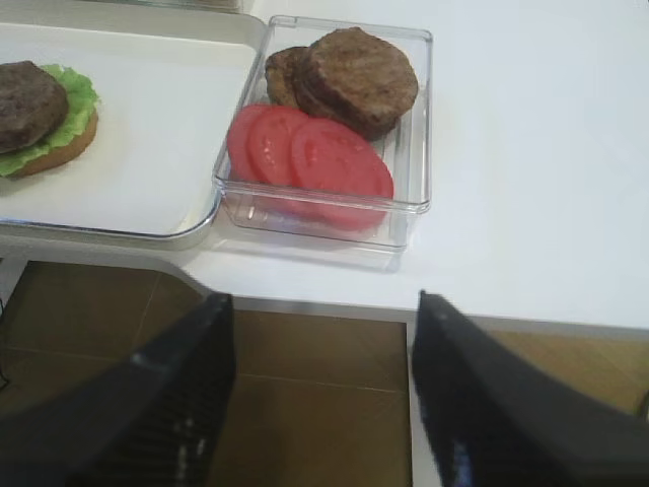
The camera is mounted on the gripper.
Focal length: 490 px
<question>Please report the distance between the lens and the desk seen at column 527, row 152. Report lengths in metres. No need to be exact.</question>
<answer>It's roughly 0.39 metres from the lens.</answer>
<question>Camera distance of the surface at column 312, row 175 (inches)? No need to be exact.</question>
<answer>I'd say 12 inches.</answer>
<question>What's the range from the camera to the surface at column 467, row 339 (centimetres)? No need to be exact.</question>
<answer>The surface at column 467, row 339 sits about 9 centimetres away.</answer>
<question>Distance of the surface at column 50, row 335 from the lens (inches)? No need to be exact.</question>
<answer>Looks like 46 inches.</answer>
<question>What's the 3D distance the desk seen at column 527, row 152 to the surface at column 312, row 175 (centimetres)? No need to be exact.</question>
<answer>It comes to 19 centimetres.</answer>
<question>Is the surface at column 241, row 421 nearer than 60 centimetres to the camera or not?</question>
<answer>no</answer>
